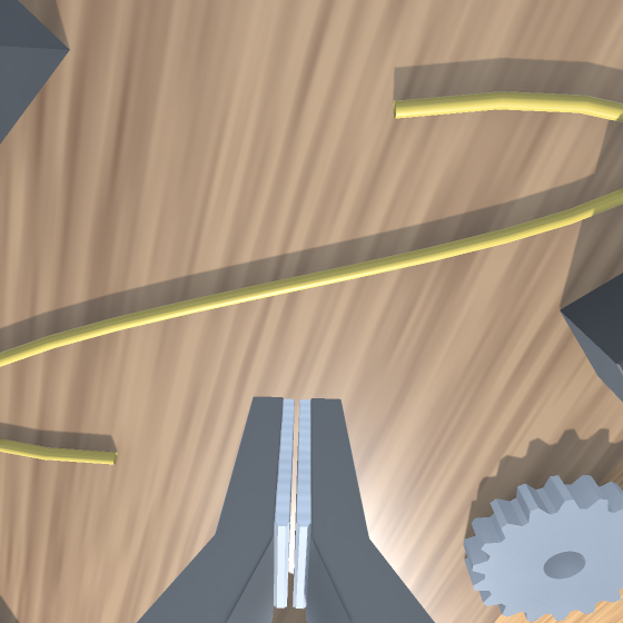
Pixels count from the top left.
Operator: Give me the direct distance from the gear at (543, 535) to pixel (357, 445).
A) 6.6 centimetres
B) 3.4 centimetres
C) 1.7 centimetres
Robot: A
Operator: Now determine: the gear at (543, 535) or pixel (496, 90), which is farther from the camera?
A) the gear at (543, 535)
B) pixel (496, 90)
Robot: A
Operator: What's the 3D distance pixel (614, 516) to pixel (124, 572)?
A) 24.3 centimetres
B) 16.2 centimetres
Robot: B
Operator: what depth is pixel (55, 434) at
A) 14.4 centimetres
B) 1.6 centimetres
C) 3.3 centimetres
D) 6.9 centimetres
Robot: A
